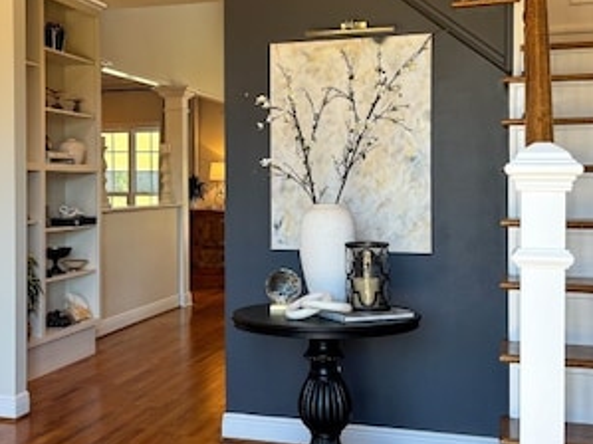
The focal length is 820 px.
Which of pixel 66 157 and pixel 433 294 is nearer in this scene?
pixel 433 294

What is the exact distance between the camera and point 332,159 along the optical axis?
3788 millimetres

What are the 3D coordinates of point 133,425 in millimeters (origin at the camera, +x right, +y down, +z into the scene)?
(-839, 1042, 4198)

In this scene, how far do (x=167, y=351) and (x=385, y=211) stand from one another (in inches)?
111

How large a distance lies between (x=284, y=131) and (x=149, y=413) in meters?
1.74

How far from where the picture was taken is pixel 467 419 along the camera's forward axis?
371 centimetres

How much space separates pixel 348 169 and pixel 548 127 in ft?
5.53

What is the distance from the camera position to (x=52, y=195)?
5903mm

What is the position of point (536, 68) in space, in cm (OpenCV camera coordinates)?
(62, -41, 223)

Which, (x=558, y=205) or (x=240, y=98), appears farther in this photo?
(x=240, y=98)

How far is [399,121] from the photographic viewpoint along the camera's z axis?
372cm

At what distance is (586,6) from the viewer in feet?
15.6

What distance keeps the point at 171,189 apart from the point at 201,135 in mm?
3199

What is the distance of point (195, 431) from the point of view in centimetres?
411

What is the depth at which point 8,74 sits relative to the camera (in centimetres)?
411

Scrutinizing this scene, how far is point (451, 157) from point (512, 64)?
47 centimetres

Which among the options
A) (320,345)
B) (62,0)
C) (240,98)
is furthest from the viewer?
(62,0)

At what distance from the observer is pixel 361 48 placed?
3.74 m

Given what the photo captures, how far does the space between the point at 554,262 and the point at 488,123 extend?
1.78m

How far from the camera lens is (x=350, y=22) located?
12.2ft

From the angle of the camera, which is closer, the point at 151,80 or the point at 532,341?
the point at 532,341

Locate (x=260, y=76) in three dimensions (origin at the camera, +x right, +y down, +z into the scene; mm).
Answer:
(-172, -688, 3842)

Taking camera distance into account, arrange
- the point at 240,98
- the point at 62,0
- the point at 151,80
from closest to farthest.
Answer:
the point at 240,98
the point at 62,0
the point at 151,80
